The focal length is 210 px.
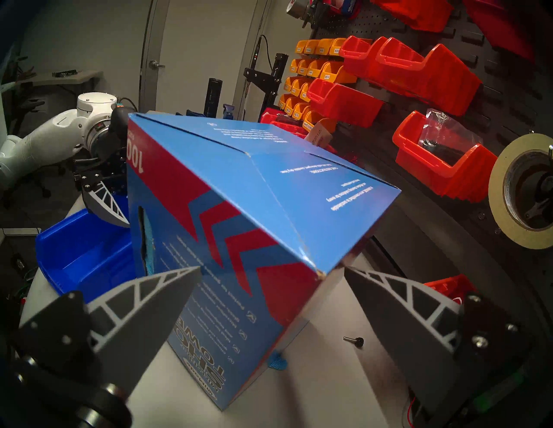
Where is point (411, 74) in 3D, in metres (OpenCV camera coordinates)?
(0.187, -0.185, 0.243)

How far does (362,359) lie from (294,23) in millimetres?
1858

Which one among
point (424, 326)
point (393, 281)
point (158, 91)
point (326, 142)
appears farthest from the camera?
point (158, 91)

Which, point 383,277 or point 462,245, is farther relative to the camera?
point 462,245

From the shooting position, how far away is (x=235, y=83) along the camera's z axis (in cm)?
220.4

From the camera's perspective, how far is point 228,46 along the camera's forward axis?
1958 mm

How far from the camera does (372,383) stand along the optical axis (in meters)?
0.263

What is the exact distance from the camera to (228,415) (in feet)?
0.636

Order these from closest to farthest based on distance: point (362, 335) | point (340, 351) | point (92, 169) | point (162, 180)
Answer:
point (162, 180), point (92, 169), point (340, 351), point (362, 335)

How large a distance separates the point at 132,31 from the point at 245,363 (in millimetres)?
2740

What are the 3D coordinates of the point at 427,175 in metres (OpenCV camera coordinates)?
(0.184, -0.044, 0.231)

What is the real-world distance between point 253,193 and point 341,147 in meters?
0.583

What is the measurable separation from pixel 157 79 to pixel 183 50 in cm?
40.2

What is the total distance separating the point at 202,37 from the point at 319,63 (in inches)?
76.70

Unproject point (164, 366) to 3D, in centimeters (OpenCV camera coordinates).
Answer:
(-12.8, 18.2, 21.6)

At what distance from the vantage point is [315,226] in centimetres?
9.2

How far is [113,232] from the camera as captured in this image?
13.32 inches

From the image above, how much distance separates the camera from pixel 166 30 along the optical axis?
1710 millimetres

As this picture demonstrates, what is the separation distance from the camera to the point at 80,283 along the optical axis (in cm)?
19.1

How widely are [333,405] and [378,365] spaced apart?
105 millimetres

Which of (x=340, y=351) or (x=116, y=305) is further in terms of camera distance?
(x=340, y=351)

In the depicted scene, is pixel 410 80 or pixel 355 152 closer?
pixel 410 80

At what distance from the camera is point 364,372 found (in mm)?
275
